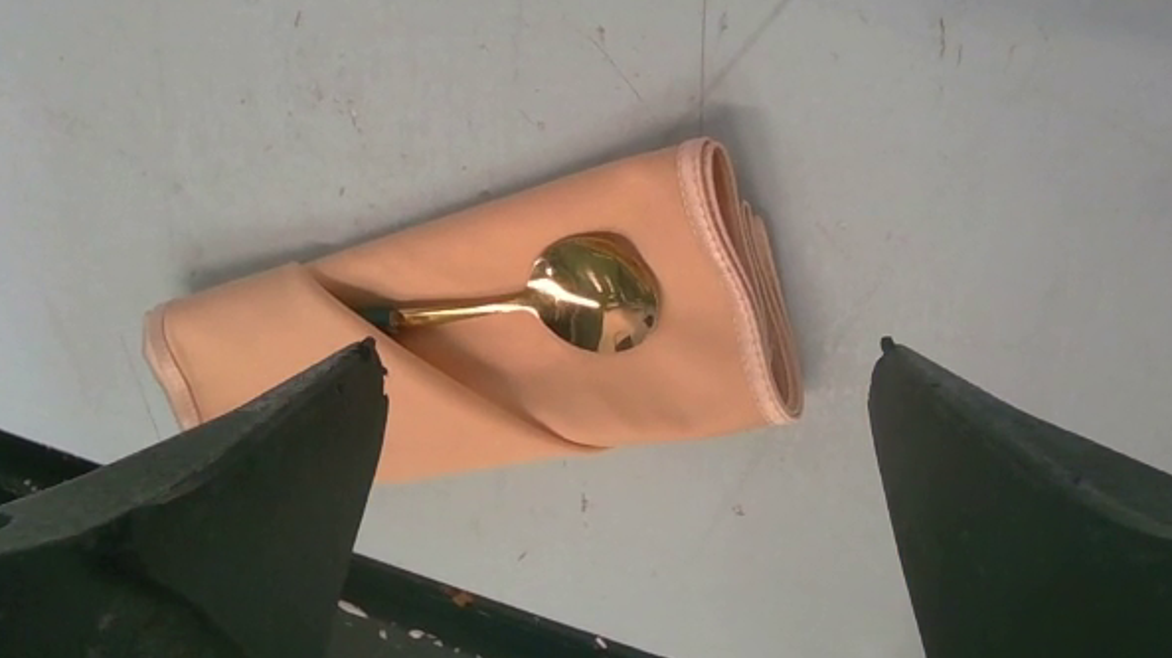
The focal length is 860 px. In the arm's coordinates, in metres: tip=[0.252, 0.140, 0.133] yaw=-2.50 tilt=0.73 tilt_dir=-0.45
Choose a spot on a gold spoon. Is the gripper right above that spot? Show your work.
Gold spoon: at (587, 293)
Where the gripper would land: (778, 222)
Error right in the image ≈ -0.057 m
Error up in the image ≈ -0.025 m
Image right, in the arm's axes = (cos(yaw), sin(yaw)) = (cos(-2.50), sin(-2.50)) = (-0.801, -0.598)
Image up, in the arm's axes = (-sin(yaw), cos(yaw)) = (0.598, -0.801)
Move = error right × image right + error up × image up = -0.057 × (-0.801, -0.598) + (-0.025) × (0.598, -0.801) = (0.031, 0.054) m
Target = tip + move = (0.252, 0.140) + (0.031, 0.054) = (0.283, 0.194) m
Length of the move = √(0.031² + 0.054²) = 0.062 m
Lined up (within 0.02 m)? 0.062 ≥ 0.02, so no
